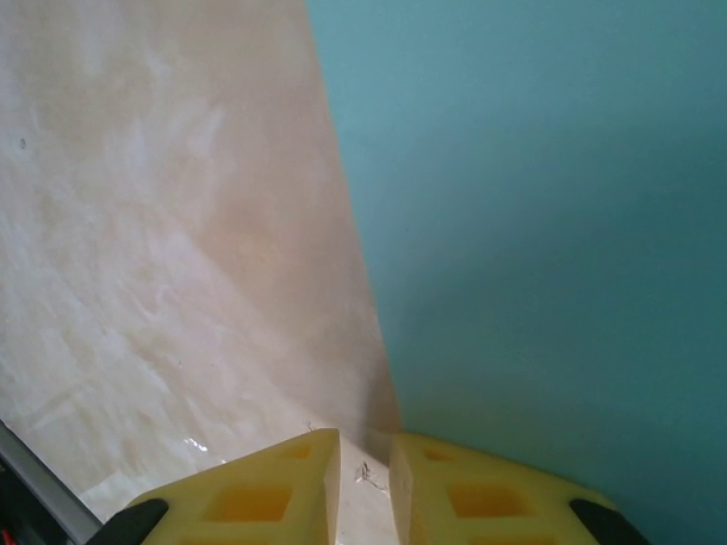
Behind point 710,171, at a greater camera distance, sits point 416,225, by 2.3 centimeters.
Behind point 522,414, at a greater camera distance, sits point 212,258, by 3.8 centimeters.
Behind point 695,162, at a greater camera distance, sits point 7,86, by 9.9 centimeters.
